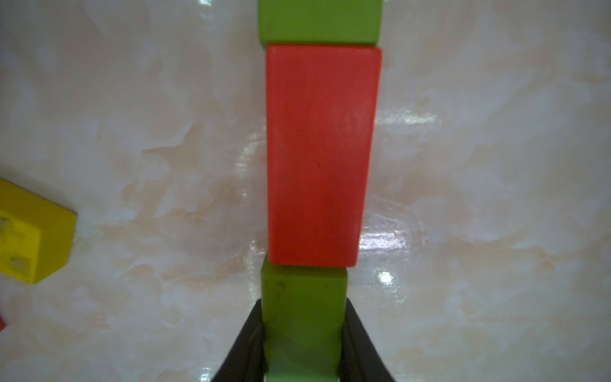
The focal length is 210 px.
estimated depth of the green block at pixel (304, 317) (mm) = 74
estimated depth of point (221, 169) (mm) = 92
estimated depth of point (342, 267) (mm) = 73
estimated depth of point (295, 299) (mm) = 72
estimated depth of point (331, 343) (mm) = 76
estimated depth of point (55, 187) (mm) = 96
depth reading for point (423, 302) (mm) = 109
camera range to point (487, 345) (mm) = 117
